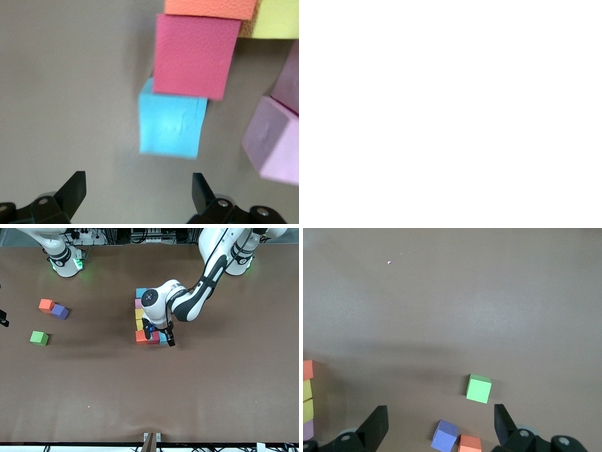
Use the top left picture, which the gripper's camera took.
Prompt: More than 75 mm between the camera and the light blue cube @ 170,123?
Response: yes

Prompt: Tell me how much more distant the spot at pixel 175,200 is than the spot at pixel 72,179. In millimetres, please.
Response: 152

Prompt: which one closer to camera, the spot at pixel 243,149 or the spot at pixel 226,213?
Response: spot at pixel 226,213

